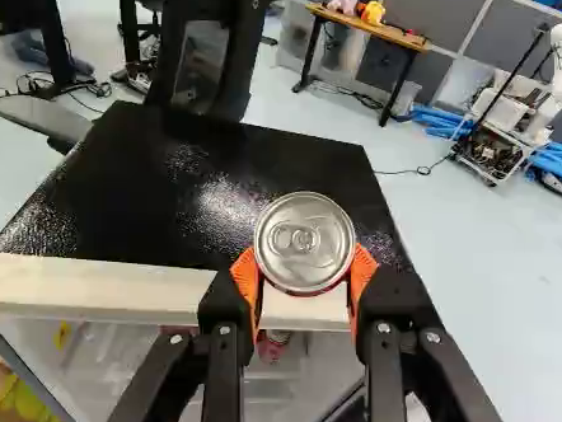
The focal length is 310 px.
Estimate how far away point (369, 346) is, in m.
0.12
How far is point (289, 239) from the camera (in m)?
0.18
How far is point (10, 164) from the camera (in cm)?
137.0
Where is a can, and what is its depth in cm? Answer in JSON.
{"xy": [305, 233], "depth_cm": 18.2}
